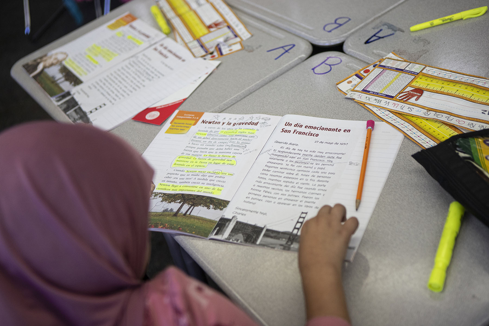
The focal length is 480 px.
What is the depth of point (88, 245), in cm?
54.3
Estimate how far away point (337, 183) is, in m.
0.76
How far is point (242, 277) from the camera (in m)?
0.68
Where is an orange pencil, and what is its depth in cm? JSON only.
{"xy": [364, 160], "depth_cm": 76.8}
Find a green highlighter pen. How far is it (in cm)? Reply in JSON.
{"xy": [446, 246], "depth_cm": 64.9}
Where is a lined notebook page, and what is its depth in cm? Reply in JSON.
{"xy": [373, 177], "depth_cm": 75.6}
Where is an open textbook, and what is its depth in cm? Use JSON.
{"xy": [264, 175], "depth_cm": 80.2}
